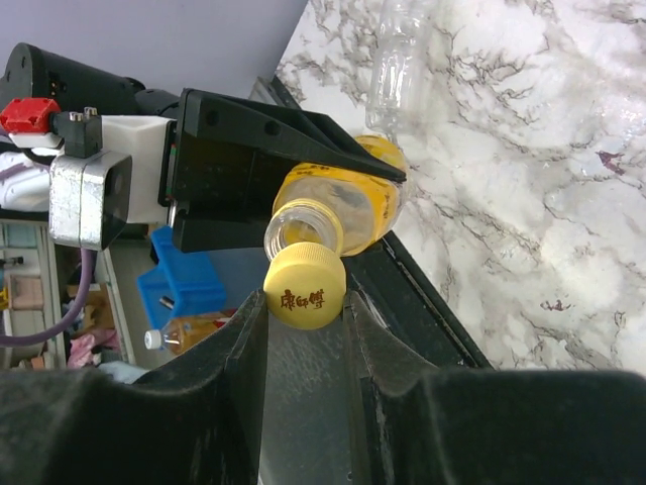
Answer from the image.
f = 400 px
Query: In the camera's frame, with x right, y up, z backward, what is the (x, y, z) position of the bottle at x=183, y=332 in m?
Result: (-0.243, -0.149, -0.671)
